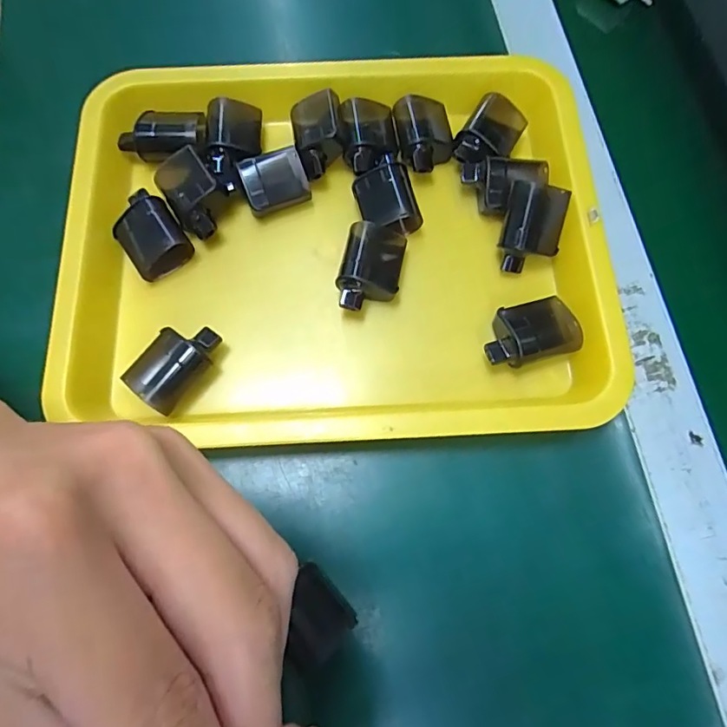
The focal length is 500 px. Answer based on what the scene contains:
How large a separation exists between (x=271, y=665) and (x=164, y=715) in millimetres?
24

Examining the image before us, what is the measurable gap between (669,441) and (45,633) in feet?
1.050

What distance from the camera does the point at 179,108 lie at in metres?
0.351

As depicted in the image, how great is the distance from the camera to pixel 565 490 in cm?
29.2

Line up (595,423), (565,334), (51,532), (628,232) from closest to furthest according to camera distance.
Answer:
1. (51,532)
2. (595,423)
3. (565,334)
4. (628,232)

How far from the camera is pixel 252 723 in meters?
0.103

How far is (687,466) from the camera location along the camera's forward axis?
0.294 meters

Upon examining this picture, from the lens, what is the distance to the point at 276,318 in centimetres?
32.6

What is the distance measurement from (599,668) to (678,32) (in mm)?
483

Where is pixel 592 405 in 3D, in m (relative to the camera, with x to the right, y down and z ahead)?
(0.127, 0.023, 0.275)

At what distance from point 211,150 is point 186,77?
6.0 cm

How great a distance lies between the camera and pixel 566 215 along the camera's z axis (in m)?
0.315

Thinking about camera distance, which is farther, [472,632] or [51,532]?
[472,632]

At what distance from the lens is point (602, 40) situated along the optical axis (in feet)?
1.478

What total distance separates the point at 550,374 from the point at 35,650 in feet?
0.938

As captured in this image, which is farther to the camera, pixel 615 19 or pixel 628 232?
pixel 615 19

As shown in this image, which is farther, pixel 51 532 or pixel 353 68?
pixel 353 68

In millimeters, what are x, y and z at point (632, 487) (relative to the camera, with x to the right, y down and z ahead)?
(157, 73, 290)

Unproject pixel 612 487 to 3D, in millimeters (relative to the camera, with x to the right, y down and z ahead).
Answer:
(146, 72, 291)

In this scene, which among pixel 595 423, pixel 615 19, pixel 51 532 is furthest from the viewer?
pixel 615 19

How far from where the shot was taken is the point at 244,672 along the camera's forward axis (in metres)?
0.103

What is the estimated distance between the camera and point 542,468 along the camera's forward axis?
296 mm

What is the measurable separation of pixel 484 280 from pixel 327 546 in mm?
194
